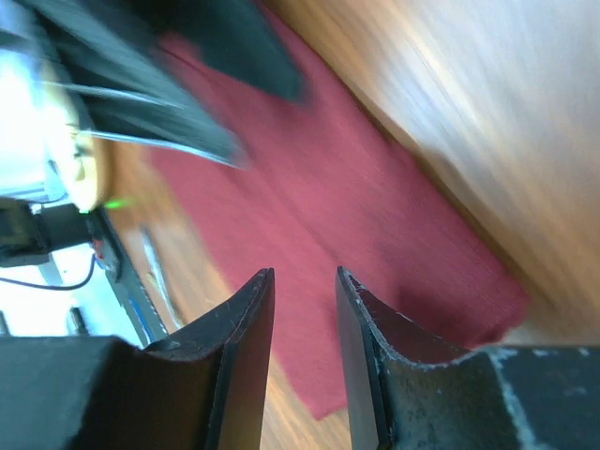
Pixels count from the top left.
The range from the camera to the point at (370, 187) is 167 millimetres.
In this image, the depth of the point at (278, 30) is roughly 185 millimetres.
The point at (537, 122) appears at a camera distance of 119 millimetres.
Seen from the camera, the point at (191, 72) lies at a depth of 230 millimetres.
